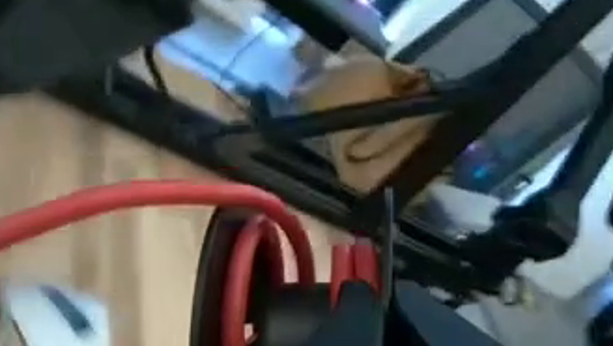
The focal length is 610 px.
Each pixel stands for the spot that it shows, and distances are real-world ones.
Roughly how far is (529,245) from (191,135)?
489 mm

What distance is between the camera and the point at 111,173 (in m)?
0.499

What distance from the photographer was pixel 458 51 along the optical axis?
153.1 cm

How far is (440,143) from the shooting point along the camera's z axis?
2.192 feet

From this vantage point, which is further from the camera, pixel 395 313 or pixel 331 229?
pixel 331 229

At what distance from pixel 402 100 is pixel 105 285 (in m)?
0.351

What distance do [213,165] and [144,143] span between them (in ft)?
0.238

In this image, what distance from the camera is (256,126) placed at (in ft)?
2.014

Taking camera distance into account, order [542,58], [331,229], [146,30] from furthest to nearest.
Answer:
[331,229] → [542,58] → [146,30]

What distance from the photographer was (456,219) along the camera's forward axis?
3.322ft

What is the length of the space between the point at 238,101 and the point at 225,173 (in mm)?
106

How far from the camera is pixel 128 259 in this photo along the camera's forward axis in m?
0.449

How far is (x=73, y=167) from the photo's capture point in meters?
0.475

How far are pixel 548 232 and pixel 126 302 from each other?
572mm

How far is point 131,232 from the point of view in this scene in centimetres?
47.1

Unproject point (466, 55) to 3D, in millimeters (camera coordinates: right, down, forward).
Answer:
(402, -294, 1525)

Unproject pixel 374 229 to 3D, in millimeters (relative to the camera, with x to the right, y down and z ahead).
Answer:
(84, 69, 736)

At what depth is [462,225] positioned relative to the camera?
3.270 ft

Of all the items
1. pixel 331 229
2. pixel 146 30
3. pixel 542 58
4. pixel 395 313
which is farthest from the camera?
pixel 331 229

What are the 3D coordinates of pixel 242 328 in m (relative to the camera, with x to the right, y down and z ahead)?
(-0.012, 0.028, 0.110)

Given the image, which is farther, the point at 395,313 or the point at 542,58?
the point at 542,58

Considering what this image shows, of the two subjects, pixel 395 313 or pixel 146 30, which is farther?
pixel 146 30

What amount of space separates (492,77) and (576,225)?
0.927 feet
